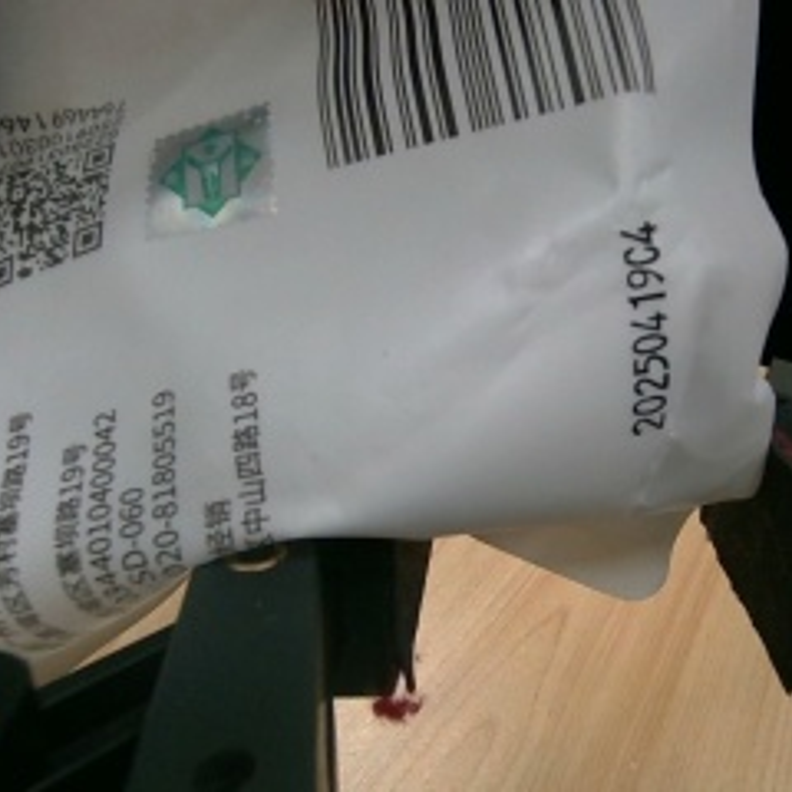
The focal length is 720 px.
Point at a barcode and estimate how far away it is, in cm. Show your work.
Location: (440, 70)
Edges: (318, 84), (655, 84)
Size in pixels = 655 - 318 = 337 px
Physical size ≈ 3.0 cm
Distance = focal length · physical size / size in pixels = 720 · 3.0 / 337 = 6.4 cm
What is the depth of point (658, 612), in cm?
24.0
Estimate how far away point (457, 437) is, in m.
0.061
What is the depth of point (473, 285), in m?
0.061
